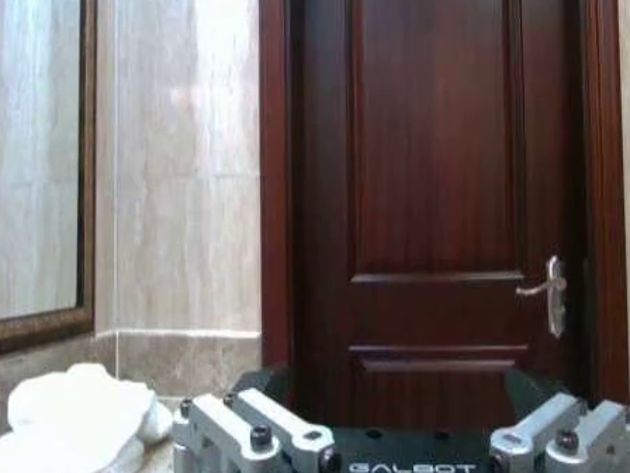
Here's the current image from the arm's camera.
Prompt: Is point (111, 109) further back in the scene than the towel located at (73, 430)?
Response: yes

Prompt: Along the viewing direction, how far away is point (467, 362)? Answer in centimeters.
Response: 111.0cm

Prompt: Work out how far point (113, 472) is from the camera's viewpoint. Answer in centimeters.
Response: 76.3cm

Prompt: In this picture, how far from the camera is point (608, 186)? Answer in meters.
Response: 0.936m

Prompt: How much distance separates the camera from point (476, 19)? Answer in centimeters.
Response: 112.6cm

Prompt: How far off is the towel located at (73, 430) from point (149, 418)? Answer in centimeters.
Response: 13.1cm

